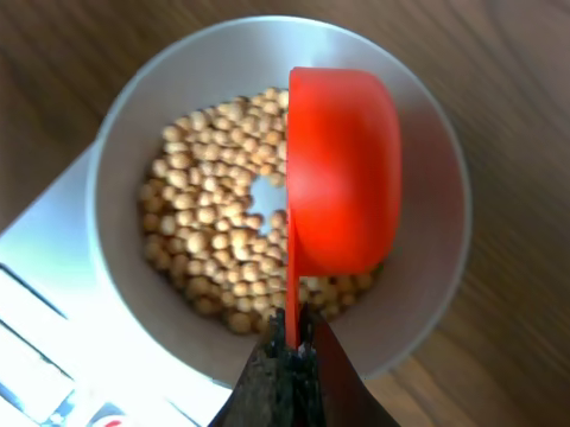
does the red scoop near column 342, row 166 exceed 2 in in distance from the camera Yep
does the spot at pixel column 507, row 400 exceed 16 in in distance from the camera Nope
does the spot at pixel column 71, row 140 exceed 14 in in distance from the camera Nope
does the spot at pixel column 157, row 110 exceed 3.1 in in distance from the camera Yep
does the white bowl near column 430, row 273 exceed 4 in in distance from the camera Yep
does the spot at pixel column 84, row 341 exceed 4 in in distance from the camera Yep
